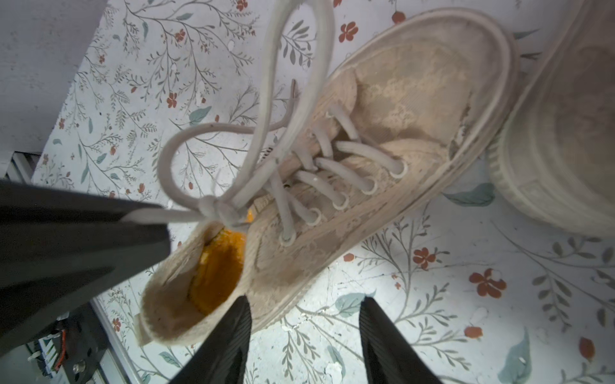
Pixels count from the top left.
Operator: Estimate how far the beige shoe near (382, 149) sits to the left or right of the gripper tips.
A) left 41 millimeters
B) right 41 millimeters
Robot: B
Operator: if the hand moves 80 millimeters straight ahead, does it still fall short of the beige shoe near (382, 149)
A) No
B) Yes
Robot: A
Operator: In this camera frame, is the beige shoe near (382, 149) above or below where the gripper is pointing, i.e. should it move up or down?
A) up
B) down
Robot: A
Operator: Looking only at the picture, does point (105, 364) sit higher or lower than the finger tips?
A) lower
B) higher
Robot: A
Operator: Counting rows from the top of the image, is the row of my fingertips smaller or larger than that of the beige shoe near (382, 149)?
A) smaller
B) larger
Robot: B
